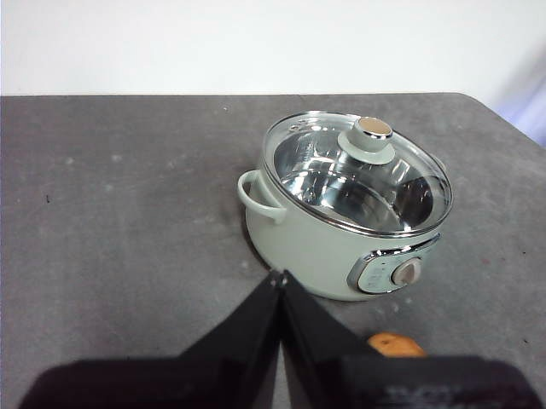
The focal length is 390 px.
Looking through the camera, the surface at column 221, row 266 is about 19 inches away.
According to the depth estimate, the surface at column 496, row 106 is 49 inches from the camera.
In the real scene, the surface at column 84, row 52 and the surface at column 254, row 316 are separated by 28 inches, point to point.
